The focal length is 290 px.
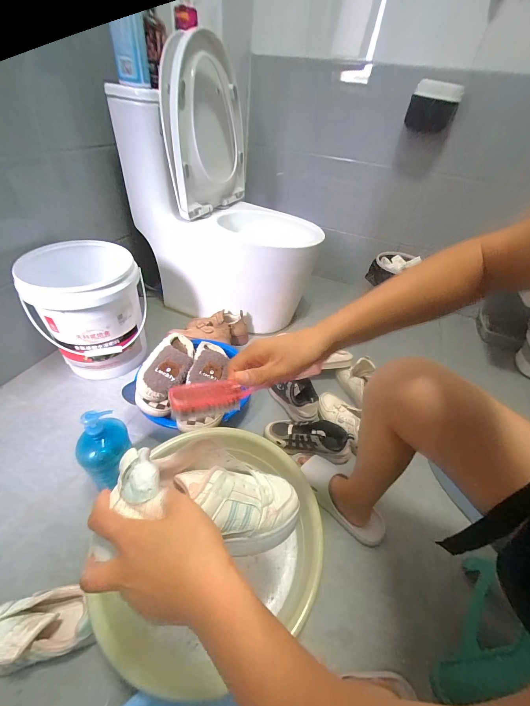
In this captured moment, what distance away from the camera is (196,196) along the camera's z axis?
1.056 m

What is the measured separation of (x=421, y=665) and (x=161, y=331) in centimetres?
117.3

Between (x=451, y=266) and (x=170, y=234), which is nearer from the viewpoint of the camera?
(x=451, y=266)

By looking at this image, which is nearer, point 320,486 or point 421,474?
point 320,486

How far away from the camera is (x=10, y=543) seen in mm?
607

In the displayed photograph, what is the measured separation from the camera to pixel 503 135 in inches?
37.05

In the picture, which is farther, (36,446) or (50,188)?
(50,188)

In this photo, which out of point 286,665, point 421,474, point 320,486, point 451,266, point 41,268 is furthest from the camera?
point 41,268

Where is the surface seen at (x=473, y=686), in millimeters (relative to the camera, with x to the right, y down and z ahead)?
(333, 534, 460)

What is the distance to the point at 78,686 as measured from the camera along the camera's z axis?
0.477 m

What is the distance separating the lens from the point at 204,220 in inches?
39.54

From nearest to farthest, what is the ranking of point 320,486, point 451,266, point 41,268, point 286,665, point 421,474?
point 286,665
point 451,266
point 320,486
point 421,474
point 41,268

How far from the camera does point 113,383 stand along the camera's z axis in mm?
924

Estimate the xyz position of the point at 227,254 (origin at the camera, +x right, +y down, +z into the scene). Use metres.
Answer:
(-0.142, -0.369, 1.070)

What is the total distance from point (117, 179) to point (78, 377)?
68.7cm

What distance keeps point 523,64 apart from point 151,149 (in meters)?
1.118

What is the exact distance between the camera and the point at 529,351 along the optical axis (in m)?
1.073

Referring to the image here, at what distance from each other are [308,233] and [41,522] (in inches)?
46.77

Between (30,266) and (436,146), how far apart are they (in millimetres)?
1441

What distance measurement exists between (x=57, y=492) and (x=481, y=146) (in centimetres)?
162.7

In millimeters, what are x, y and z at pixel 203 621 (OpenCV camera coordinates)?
(-42, 181, 194)

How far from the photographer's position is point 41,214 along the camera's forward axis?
1.060m

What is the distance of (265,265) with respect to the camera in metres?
0.950
